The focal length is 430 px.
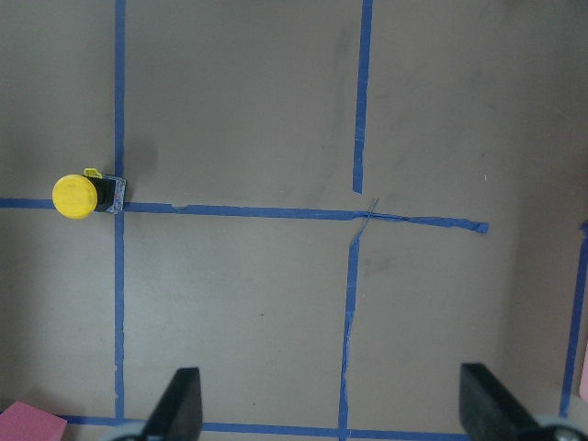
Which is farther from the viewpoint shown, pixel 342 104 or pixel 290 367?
pixel 290 367

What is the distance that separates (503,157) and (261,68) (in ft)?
0.842

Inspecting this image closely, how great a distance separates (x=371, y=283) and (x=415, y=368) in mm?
105

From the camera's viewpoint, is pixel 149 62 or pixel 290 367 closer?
pixel 149 62

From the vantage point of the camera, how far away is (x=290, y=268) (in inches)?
17.42

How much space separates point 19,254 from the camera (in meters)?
0.447

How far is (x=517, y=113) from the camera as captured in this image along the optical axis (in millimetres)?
420

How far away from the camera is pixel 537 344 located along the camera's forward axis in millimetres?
448

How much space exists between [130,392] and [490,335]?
390mm

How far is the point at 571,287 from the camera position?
0.440 metres

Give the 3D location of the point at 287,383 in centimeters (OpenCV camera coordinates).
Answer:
(-0.9, 17.4, 45.8)

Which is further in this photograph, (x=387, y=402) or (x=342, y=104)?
(x=387, y=402)

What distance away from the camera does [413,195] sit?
0.431 m

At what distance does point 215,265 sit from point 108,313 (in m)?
0.126

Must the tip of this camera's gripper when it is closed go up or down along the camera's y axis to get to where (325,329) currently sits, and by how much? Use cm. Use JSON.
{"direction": "down", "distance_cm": 5.6}

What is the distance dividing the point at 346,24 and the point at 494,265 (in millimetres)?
284

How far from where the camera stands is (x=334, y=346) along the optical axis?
45.2cm

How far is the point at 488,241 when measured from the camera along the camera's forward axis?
0.436m

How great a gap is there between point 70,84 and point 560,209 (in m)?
0.509

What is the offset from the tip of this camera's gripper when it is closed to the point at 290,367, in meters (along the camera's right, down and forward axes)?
(-0.017, 0.098, 0.295)

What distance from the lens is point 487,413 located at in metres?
0.124

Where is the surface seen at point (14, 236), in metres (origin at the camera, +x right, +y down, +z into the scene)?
(-0.294, 0.015, 0.444)

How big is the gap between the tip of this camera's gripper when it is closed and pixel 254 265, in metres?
0.288

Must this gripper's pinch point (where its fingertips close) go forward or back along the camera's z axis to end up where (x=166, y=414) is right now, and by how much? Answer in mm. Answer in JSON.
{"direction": "back", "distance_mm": 45}

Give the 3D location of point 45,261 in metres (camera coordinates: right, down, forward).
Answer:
(-0.262, 0.041, 0.447)
